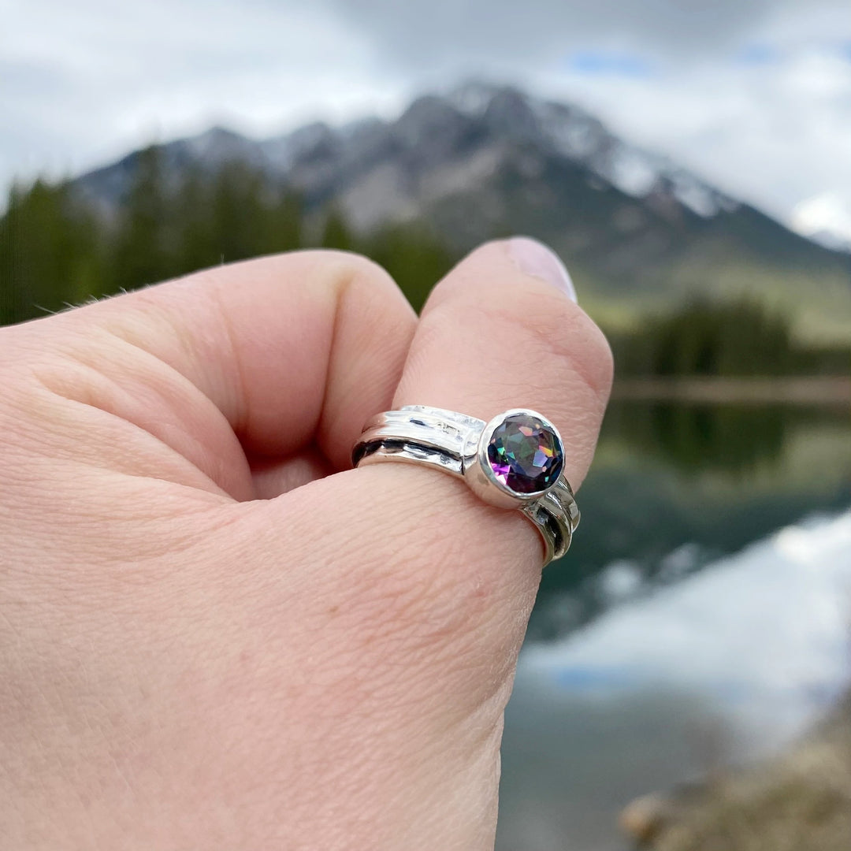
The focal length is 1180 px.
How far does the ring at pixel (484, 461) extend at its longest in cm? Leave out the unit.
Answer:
2.1
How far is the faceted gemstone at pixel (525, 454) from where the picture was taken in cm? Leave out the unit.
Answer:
11.1
